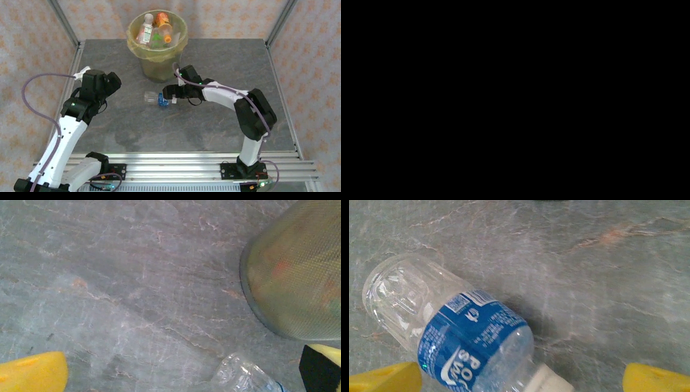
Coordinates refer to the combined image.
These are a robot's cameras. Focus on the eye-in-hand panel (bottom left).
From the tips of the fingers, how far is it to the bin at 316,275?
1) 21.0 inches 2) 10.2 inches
2
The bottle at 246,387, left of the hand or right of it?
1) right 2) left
1
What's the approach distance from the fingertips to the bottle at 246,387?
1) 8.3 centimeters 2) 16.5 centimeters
2
